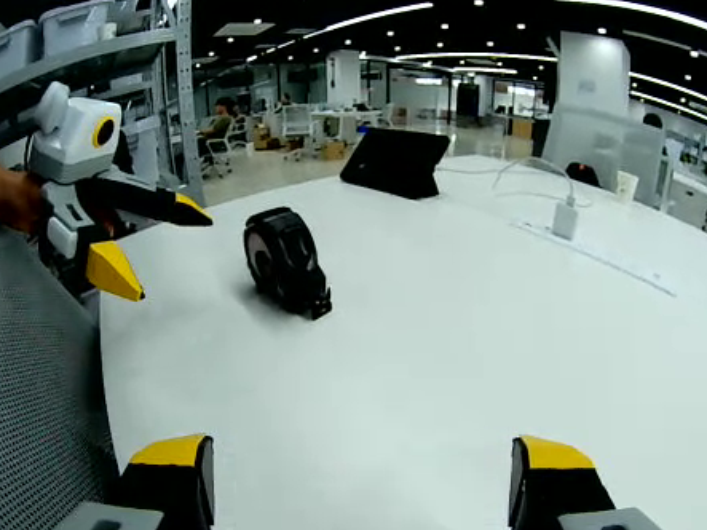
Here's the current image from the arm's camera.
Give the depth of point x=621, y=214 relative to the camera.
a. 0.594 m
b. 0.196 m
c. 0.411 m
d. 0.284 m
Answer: a
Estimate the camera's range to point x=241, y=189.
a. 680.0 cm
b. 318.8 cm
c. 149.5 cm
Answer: b
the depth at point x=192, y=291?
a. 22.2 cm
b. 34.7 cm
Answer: b
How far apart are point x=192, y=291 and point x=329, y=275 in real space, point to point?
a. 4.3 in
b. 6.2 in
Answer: b
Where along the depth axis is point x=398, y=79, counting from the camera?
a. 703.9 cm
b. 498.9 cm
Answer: b
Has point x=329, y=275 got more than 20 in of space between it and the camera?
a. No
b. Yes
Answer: a
